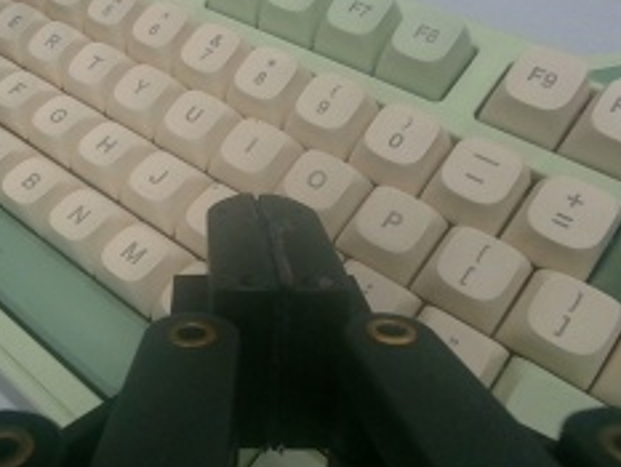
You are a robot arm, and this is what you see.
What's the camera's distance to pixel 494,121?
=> Roughly 14.3cm
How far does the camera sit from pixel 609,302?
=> Roughly 11.6cm
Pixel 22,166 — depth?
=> Roughly 14.0cm
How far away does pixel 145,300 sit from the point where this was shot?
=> Roughly 12.3cm
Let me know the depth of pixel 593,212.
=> Roughly 12.3cm
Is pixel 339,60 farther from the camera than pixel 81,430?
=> Yes
